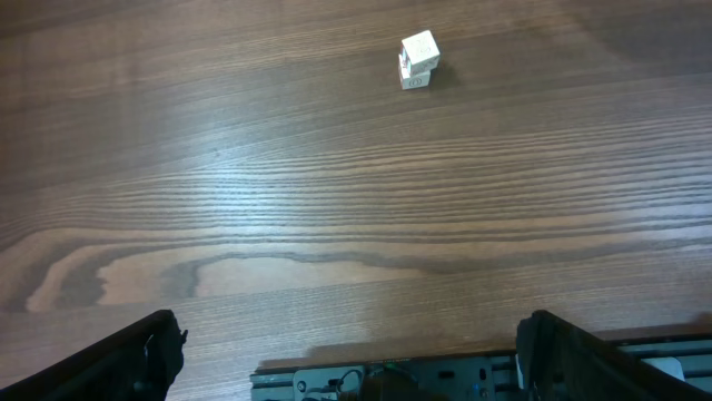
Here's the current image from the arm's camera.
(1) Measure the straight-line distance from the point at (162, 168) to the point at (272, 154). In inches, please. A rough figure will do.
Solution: 5 inches.
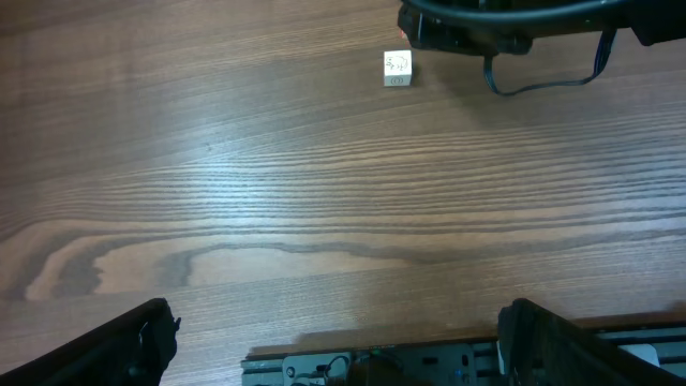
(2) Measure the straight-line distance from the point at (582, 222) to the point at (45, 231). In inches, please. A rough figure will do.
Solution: 26 inches.
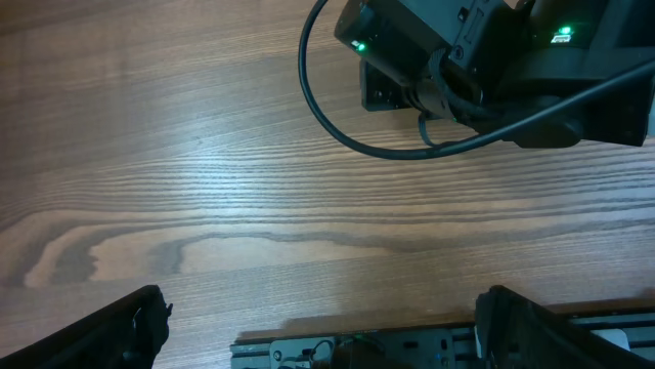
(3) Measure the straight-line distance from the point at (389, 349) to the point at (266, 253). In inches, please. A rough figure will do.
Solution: 7 inches.
